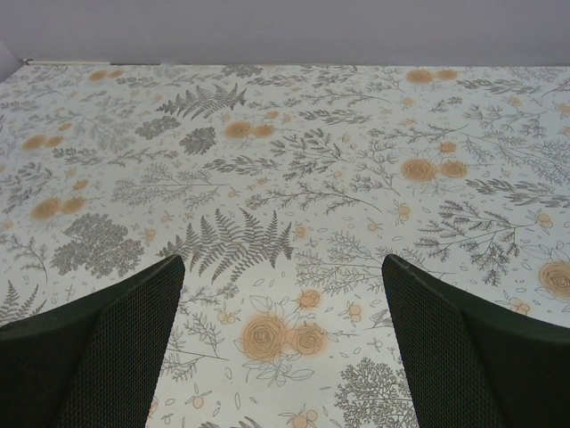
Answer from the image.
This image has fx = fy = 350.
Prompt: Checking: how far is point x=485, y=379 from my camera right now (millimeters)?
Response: 73

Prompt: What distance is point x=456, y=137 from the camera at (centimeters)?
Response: 44.4

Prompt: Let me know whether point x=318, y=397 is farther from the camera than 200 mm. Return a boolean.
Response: True

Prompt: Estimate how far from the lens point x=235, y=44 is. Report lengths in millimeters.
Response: 641

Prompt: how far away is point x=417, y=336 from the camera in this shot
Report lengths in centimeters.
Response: 11.1

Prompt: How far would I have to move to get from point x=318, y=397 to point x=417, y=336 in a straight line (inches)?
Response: 8.2

